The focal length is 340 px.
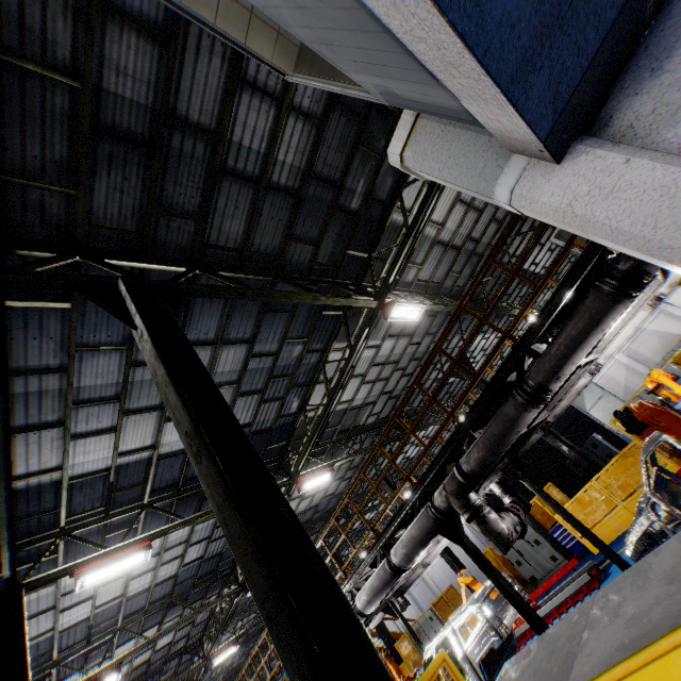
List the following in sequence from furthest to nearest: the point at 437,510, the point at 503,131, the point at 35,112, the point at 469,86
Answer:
the point at 437,510 → the point at 35,112 → the point at 503,131 → the point at 469,86

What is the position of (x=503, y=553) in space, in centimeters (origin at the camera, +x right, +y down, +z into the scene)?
(279, 364, 582)

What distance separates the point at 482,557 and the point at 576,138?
7.25 m

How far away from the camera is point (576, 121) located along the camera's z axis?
7.39 ft

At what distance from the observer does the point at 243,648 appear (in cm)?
2764

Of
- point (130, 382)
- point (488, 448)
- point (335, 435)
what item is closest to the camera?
point (488, 448)

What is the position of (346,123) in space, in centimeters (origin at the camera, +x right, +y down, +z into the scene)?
(12, -453, 713)

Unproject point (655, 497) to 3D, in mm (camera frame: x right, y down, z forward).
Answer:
(5292, 2632, 5711)

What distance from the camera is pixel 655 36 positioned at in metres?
2.18

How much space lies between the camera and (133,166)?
536 centimetres

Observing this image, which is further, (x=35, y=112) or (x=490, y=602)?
(x=490, y=602)

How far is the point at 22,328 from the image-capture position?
5695 millimetres

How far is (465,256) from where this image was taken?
526 inches

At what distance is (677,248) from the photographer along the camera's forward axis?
2033mm

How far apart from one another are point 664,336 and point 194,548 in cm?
2929

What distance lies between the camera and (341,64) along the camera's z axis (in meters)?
2.54

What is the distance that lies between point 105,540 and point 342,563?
1643 centimetres

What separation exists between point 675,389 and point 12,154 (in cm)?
1229

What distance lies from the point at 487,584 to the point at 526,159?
10.8 metres

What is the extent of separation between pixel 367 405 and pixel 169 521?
8724 millimetres

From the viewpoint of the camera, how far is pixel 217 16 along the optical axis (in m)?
3.39

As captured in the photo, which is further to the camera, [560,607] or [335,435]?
[335,435]
